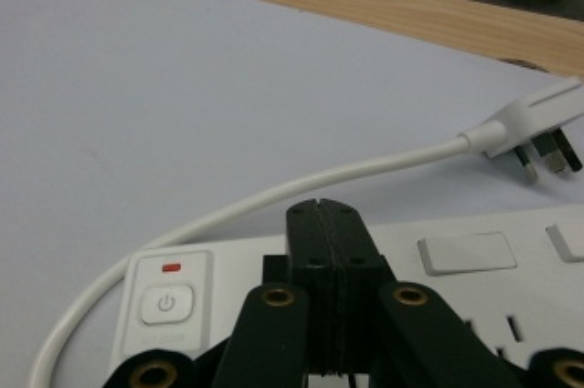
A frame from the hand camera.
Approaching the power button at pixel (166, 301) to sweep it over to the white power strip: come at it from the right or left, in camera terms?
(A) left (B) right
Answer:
(A) left
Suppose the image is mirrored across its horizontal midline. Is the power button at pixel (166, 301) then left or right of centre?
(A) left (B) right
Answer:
(A) left
